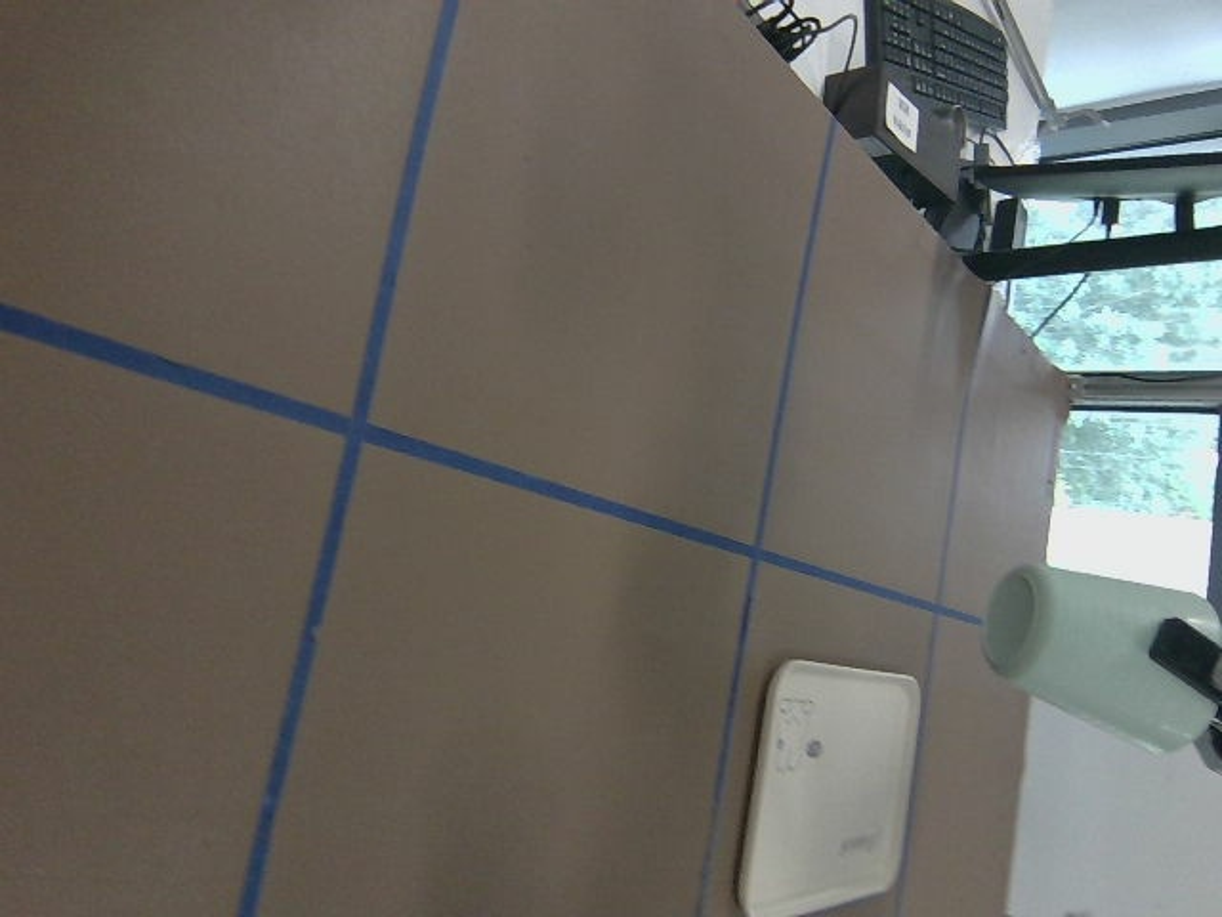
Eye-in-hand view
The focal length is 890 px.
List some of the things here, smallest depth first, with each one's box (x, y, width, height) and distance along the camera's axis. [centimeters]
1. white rectangular tray: [739, 661, 181, 256]; 85.4 cm
2. black keyboard: [867, 0, 141, 128]; 116.9 cm

